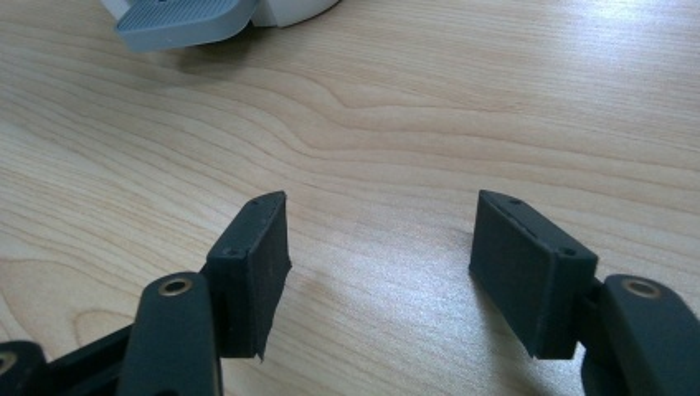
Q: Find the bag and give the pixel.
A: I'd need a view that shows the bag, and this one doesn't.
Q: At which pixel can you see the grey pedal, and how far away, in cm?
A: (180, 20), 16.3 centimeters
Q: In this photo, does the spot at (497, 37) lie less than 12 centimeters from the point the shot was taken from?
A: no
